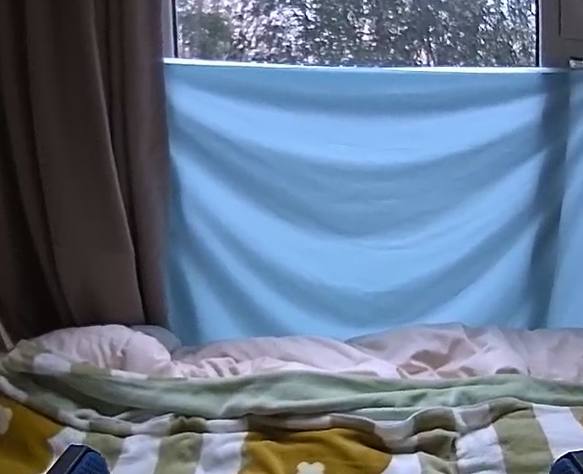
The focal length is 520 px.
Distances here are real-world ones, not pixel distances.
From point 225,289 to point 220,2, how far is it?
0.701 metres

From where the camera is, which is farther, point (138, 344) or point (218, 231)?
point (218, 231)

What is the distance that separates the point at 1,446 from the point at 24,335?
1.385ft

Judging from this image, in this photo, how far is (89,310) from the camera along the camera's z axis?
1.054 meters

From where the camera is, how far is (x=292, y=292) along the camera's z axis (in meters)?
1.218

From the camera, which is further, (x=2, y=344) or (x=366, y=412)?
(x=2, y=344)

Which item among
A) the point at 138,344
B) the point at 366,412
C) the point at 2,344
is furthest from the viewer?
the point at 2,344

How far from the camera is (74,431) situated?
2.516 feet

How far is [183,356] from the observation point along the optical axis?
1041 millimetres

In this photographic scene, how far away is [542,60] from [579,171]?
0.276 meters

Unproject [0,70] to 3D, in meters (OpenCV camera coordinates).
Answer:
(-0.655, -0.395, 1.000)

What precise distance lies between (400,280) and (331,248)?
0.581 feet

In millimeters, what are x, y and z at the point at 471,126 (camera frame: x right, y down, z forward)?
(394, -257, 1098)

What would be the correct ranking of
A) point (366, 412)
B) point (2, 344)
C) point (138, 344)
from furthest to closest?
point (2, 344), point (138, 344), point (366, 412)

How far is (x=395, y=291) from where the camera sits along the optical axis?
120.0cm

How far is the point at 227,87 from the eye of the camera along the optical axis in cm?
112.4

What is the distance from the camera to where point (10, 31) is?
978 millimetres

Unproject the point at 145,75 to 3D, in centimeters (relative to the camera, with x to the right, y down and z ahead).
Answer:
(-30.4, -34.2, 102.2)

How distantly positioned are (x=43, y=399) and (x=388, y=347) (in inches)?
26.66

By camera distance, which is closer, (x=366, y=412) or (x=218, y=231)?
(x=366, y=412)

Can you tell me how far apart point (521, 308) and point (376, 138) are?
547 mm

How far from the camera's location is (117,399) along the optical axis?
81.6cm

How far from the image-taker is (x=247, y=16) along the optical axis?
1176 mm
